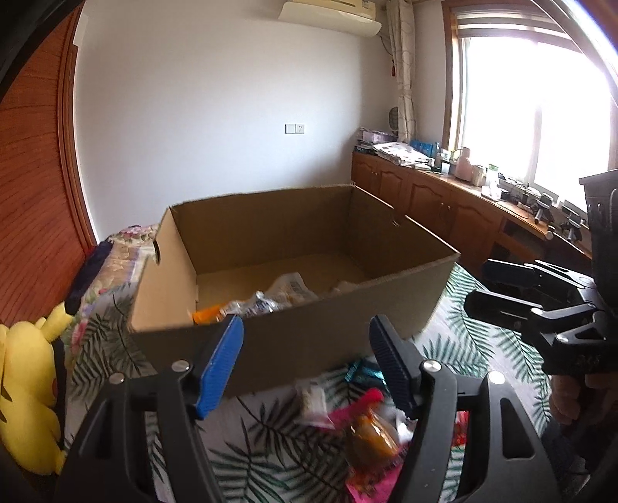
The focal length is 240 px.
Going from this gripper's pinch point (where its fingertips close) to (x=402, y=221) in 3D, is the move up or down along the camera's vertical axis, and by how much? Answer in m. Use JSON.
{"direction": "up", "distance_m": 0.082}

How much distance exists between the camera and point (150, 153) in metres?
1.436

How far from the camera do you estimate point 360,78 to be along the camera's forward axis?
170.0 centimetres

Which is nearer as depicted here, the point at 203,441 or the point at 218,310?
the point at 203,441

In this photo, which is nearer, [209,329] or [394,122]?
[209,329]

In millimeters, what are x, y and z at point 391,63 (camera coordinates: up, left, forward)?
(1935, -840, 1675)

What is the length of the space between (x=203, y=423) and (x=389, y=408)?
183mm

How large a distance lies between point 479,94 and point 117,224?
3181 millimetres

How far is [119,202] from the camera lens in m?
1.507

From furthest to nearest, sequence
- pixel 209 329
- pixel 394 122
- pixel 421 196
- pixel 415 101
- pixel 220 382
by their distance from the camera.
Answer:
pixel 394 122 > pixel 415 101 > pixel 421 196 > pixel 209 329 > pixel 220 382

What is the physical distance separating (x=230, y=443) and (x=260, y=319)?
0.134 metres

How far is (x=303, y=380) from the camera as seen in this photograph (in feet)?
0.730

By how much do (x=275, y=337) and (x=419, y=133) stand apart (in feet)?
7.074

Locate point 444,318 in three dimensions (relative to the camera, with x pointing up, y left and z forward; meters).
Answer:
(-0.089, -0.200, 0.297)

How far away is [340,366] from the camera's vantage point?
23.7cm

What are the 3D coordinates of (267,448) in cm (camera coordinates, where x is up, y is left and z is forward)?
(-16.9, 3.6, 15.8)

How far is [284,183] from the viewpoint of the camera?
204.2 centimetres

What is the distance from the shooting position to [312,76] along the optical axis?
1580 mm

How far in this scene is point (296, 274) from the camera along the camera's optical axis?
0.338 meters

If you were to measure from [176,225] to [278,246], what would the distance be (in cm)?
16.8

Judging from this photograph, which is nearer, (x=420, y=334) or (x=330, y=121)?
(x=420, y=334)

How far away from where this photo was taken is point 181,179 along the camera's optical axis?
5.459 feet

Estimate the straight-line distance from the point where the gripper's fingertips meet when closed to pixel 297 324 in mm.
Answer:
35

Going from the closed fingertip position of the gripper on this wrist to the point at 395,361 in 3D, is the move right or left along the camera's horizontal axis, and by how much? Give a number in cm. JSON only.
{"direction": "right", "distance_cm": 3.3}

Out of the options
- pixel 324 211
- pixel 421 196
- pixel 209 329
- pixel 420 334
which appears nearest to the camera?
pixel 209 329

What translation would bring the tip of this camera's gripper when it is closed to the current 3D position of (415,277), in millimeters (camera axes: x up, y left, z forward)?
(17, -93, 60)

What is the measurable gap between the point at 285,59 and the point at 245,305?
2.025 metres
